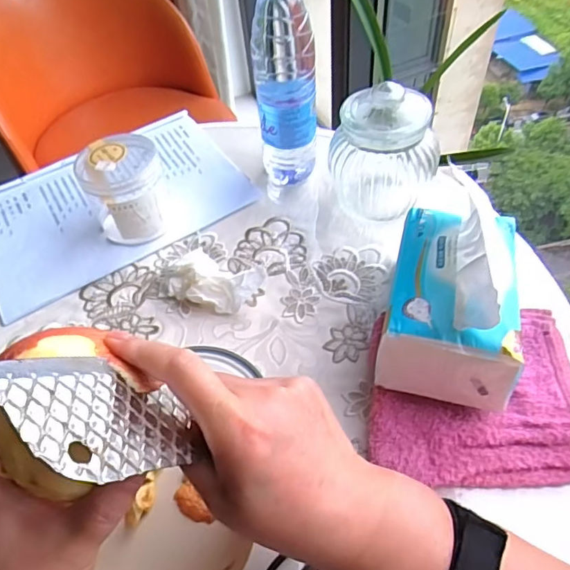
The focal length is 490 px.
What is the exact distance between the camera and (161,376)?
22.5 centimetres

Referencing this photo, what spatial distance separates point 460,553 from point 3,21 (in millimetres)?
1174

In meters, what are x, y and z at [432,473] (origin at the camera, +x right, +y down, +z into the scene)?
(0.104, 0.132, 0.347)

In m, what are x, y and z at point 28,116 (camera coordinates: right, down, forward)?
(-0.556, -0.365, 1.068)

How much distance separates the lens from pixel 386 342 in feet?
1.112

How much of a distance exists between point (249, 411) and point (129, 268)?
1.056ft

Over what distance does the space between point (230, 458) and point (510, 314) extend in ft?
0.739

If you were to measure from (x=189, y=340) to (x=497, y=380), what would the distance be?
25.9 centimetres

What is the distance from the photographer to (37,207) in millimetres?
575

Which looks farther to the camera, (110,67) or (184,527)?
(110,67)

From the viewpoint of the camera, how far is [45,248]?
530mm

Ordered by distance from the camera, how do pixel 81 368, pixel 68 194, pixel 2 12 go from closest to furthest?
pixel 81 368
pixel 68 194
pixel 2 12

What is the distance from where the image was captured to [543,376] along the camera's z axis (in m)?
0.384

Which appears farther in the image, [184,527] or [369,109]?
[369,109]

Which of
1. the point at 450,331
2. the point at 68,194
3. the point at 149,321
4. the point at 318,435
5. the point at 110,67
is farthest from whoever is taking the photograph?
the point at 110,67

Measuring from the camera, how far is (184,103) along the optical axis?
3.761 feet

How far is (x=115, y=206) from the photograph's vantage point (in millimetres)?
480

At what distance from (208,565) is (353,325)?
0.221 m

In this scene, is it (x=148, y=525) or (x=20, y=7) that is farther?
(x=20, y=7)

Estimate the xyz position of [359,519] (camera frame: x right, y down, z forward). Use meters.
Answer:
(0.035, 0.111, 0.234)

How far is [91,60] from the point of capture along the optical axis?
1.078 meters

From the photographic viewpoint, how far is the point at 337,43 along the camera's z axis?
1067 millimetres

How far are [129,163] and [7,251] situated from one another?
0.584 feet
